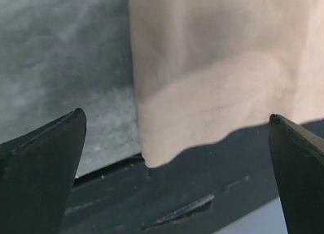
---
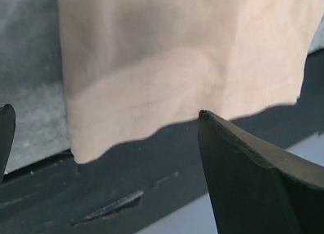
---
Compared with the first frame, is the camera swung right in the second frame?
yes
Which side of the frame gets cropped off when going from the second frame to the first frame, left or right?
right
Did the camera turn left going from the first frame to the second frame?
no
